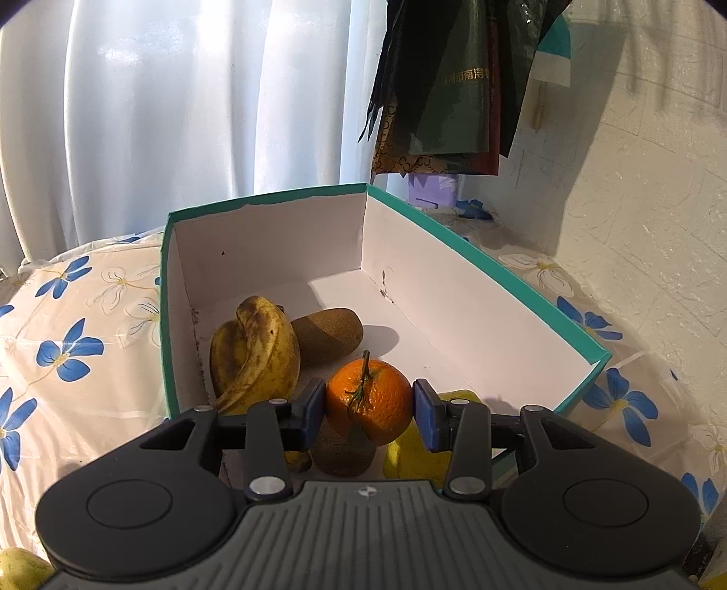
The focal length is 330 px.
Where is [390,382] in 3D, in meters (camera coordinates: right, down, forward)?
(0.008, 0.028, 0.120)

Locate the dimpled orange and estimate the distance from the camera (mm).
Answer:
[369, 400], 116 mm

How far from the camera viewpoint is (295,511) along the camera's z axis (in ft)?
0.160

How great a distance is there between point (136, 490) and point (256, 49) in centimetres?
57.8

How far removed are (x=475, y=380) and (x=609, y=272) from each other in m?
0.276

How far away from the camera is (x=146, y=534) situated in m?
0.036

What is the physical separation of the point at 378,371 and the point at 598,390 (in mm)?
268

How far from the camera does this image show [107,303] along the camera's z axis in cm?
32.2

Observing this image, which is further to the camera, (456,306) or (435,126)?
(435,126)

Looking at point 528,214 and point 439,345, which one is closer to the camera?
point 439,345

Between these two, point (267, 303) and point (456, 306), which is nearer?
point (267, 303)

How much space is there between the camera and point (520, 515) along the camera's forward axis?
0.148ft

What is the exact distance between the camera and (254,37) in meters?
0.385

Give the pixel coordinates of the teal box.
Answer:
(495, 268)

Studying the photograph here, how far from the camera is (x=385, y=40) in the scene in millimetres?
262

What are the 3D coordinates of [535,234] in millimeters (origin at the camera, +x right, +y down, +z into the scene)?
(269, -114, 489)

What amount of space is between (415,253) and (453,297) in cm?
5.9

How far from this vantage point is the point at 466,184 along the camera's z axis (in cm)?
63.2

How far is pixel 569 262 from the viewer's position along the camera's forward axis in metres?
0.434
